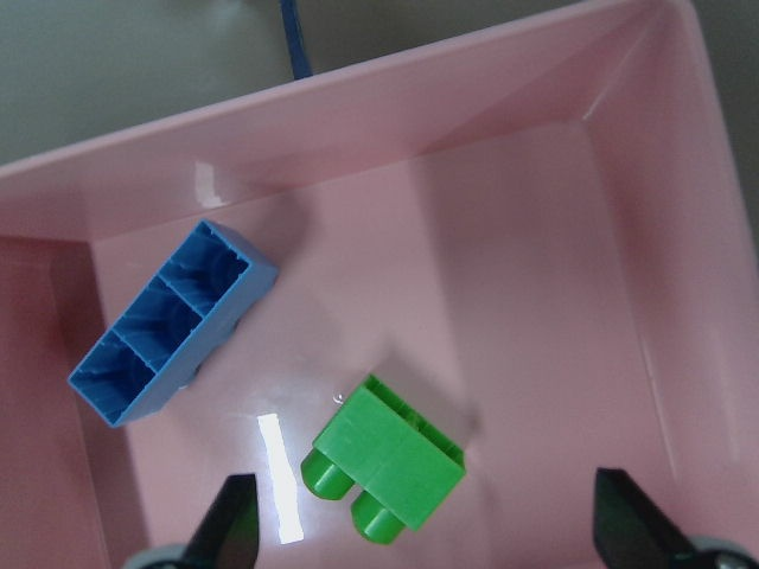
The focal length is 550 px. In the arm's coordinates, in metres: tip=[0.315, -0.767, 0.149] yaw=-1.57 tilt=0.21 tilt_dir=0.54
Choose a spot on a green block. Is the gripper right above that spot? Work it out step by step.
Green block: at (388, 461)
Spot straight below the gripper: (434, 415)
Offset right in the image ≈ -0.021 m
Offset up in the image ≈ -0.016 m
Image right, in the arm's axes = (cos(yaw), sin(yaw)) = (cos(-1.57), sin(-1.57)) = (0.001, -1.000)
Image up, in the arm's axes = (-sin(yaw), cos(yaw)) = (1.000, 0.001)
Move = offset right · image right + offset up · image up = -0.021 · (0.001, -1.000) + (-0.016) · (1.000, 0.001) = (-0.016, 0.021) m
New position = tip + move = (0.315, -0.767) + (-0.016, 0.021) = (0.299, -0.746) m
Length of the move = √((-0.016)² + 0.021²) = 0.026 m
Lined up (within 0.02 m)? 0.026 ≥ 0.02, so no
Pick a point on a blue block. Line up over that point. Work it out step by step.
Blue block: at (173, 321)
Spot straight below the gripper: (434, 415)
Offset right in the image ≈ -0.131 m
Offset up in the image ≈ 0.052 m
Image right, in the arm's axes = (cos(yaw), sin(yaw)) = (cos(-1.57), sin(-1.57)) = (0.001, -1.000)
Image up, in the arm's axes = (-sin(yaw), cos(yaw)) = (1.000, 0.001)
Move = offset right · image right + offset up · image up = -0.131 · (0.001, -1.000) + 0.052 · (1.000, 0.001) = (0.052, 0.131) m
New position = tip + move = (0.315, -0.767) + (0.052, 0.131) = (0.367, -0.636) m
Length of the move = √(0.052² + 0.131²) = 0.141 m
Lined up to begin with (within 0.02 m)? 0.141 ≥ 0.02, so no
